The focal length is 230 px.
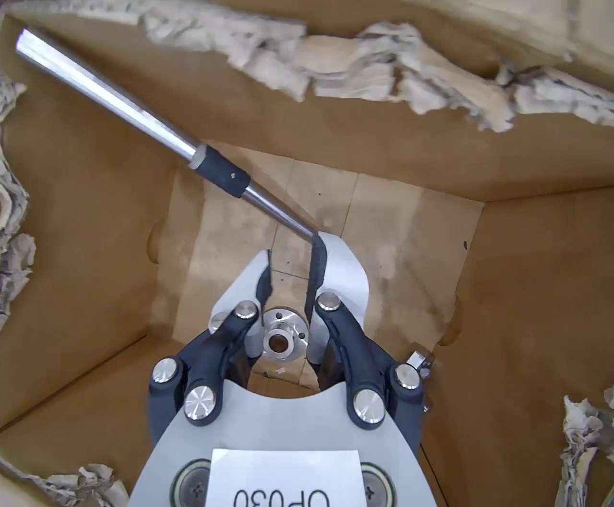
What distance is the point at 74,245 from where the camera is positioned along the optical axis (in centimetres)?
15.6

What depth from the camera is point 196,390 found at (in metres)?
0.06

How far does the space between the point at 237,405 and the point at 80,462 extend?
15.0cm

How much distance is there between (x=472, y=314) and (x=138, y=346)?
0.32 meters

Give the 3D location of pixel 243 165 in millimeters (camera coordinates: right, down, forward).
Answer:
(-49, -76, 227)

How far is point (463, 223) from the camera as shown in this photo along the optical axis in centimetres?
20.7

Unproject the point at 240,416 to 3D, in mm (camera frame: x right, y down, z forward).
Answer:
(-15, 49, 63)

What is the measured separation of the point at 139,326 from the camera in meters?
0.24

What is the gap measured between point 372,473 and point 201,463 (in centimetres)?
4.6

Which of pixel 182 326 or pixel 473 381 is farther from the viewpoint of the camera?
pixel 182 326

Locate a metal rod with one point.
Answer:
[144,120]

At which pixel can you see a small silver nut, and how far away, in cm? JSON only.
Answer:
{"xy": [419, 360], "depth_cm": 20.4}

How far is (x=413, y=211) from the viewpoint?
0.682 ft

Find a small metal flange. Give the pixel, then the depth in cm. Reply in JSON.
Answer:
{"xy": [278, 342], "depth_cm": 23.4}

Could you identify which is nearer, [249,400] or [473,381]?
[249,400]

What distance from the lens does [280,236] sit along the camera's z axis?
22.7cm

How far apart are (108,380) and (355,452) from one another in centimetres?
21.9

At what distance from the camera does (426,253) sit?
0.21 meters

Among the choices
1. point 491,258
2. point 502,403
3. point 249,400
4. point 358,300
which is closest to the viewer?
point 249,400

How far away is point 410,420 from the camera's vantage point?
0.07 metres
